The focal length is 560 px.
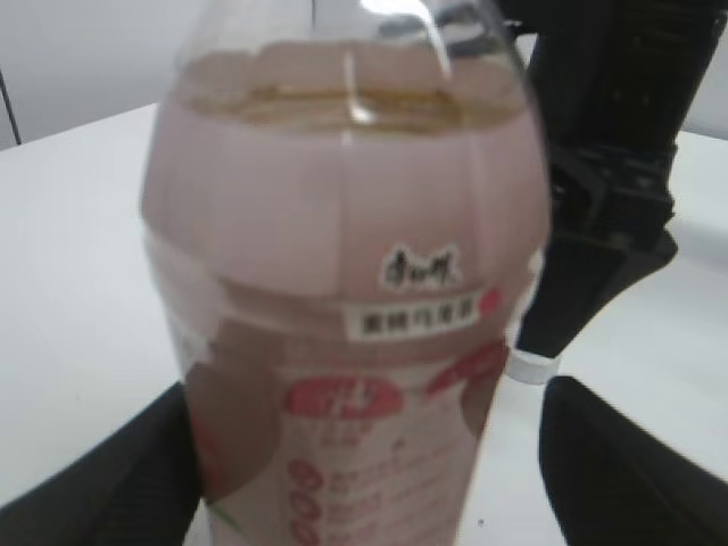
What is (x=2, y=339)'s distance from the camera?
0.193m

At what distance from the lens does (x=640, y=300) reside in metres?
0.286

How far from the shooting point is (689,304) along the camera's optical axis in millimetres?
293

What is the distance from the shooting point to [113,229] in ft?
0.860

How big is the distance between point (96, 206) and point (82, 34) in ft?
0.772

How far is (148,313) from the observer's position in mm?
219

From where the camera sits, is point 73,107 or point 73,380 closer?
point 73,380

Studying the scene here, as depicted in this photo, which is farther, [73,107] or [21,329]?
[73,107]

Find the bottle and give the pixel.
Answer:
(347, 250)

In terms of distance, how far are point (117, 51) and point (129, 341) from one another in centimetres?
35.2

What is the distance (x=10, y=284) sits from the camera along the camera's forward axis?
217 millimetres

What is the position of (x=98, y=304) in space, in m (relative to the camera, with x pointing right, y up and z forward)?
(-0.104, -0.018, 0.218)

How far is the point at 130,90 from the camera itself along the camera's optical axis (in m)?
0.489

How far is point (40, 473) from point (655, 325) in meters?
0.257

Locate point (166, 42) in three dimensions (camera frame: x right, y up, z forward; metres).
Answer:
(-0.177, 0.190, 0.497)

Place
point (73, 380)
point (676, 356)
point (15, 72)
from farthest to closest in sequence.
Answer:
point (15, 72) → point (676, 356) → point (73, 380)

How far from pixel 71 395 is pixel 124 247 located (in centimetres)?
8.9

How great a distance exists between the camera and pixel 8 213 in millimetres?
256
